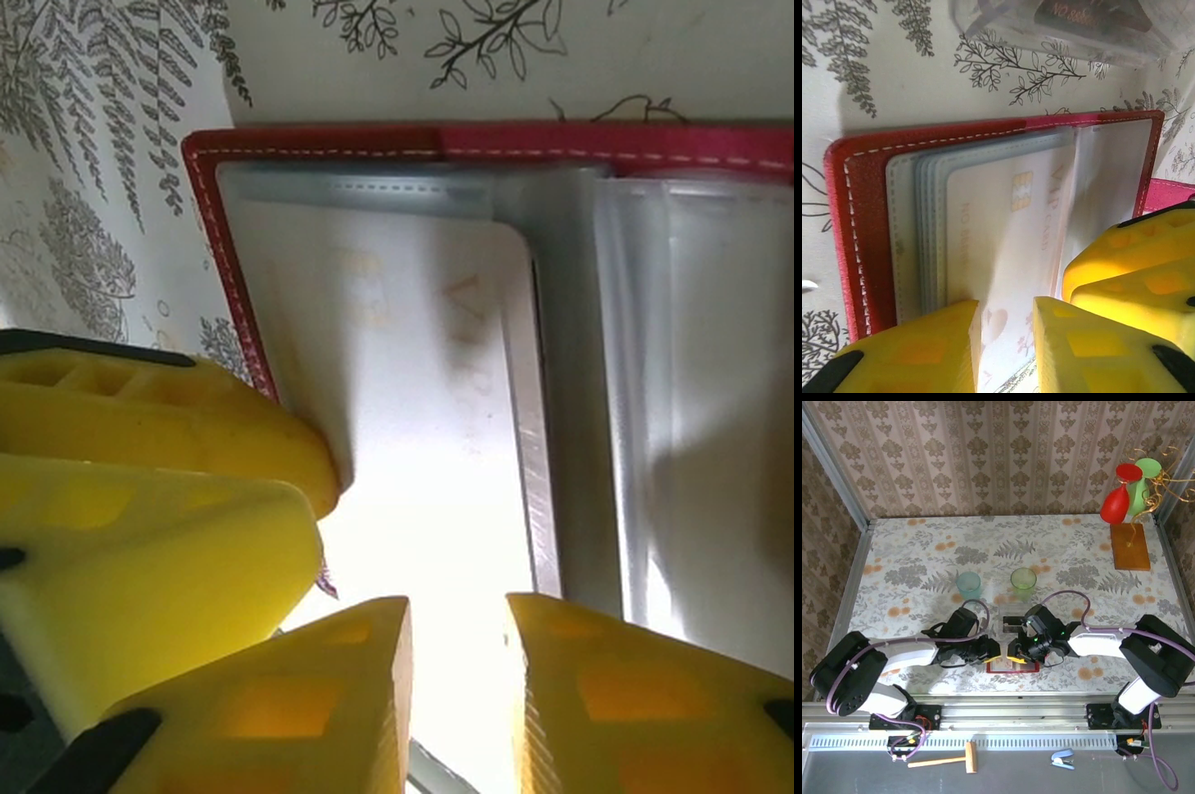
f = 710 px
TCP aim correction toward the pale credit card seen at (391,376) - 1 centimeter left / 3 centimeters up
